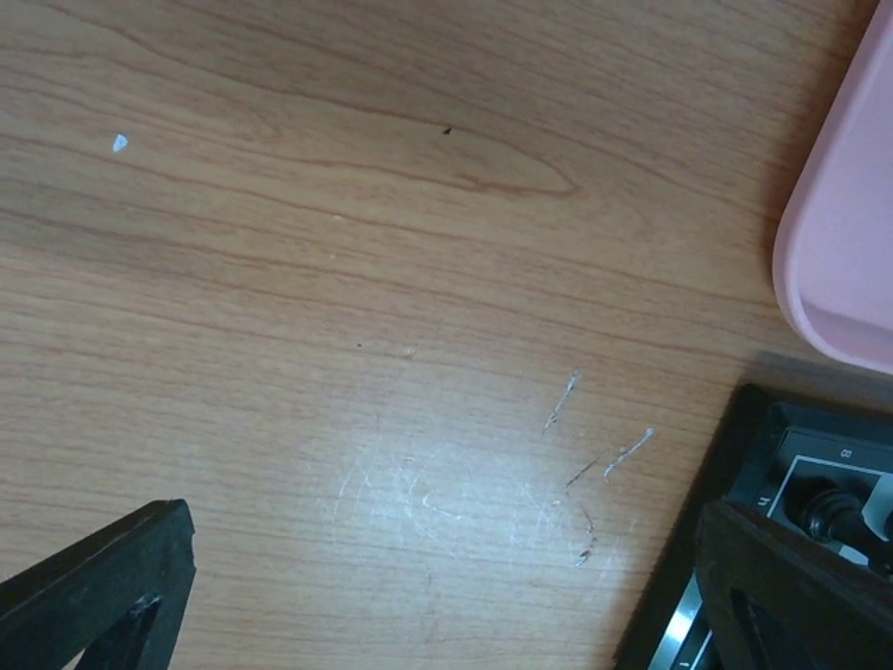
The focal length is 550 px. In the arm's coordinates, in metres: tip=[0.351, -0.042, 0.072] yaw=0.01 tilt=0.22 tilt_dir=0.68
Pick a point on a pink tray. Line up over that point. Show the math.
Pink tray: pixel (832, 265)
Where the gripper would land: (409, 399)
Error right in the image ~ 0.123 m
Error up in the image ~ 0.034 m
Image right, in the arm's axes = (cos(yaw), sin(yaw)) = (cos(0.01), sin(0.01)) = (1.000, 0.010)
Image up, in the arm's axes = (-sin(yaw), cos(yaw)) = (-0.010, 1.000)
Move = error right * image right + error up * image up = 0.123 * (1.000, 0.010) + 0.034 * (-0.010, 1.000) = (0.123, 0.035) m
Target = tip + move = (0.351, -0.042) + (0.123, 0.035) = (0.474, -0.007) m
Length of the move = sqrt(0.123**2 + 0.035**2) = 0.128 m
Lined up before the move (within 0.02 m)? 0.128 >= 0.02, so no
